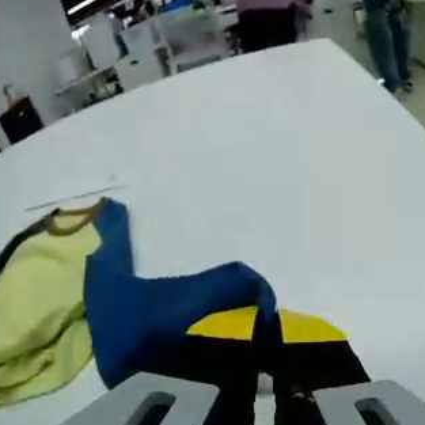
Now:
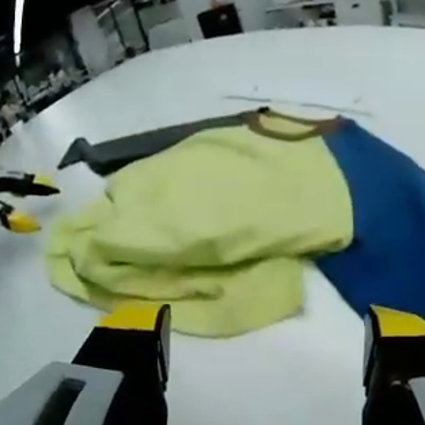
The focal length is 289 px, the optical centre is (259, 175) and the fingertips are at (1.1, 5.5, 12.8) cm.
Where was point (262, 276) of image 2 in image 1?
[68, 338]
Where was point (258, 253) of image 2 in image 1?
[63, 325]
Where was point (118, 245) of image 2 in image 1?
out of view
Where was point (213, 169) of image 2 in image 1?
[31, 275]
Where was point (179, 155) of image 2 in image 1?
[10, 271]
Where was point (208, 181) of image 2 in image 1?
[29, 286]
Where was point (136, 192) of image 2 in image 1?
out of view
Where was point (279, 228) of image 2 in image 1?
[69, 304]
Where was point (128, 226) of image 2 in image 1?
out of view
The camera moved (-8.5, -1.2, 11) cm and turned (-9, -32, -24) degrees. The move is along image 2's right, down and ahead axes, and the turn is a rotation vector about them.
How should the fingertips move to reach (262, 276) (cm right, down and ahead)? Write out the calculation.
In image 1: (68, 338)
Lens distortion: too large to triangulate
Depth by eye ~ 18.5 cm
Right of the camera ~ 0.2 cm
Down from the camera ~ 6.7 cm
Offset = (right, down, depth) - fingertips = (0.2, 6.7, 18.5) - (1.1, 5.5, 12.8) = (-0.9, 1.2, 5.7) cm
Between the fingers? no
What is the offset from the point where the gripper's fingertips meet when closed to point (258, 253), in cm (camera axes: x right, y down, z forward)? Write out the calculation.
In image 1: (63, 325)
Lens distortion: too large to triangulate
Depth by eye ~ 19.7 cm
Right of the camera = (x - centre x) * depth / focal length = (258 - 259) * 19.7 / 289 = -0.1 cm
Down from the camera = (y - centre y) * depth / focal length = (253 - 175) * 19.7 / 289 = 5.3 cm
Offset = (right, down, depth) - fingertips = (-0.1, 5.3, 19.7) - (1.1, 5.5, 12.8) = (-1.2, -0.2, 6.9) cm
Between the fingers? no
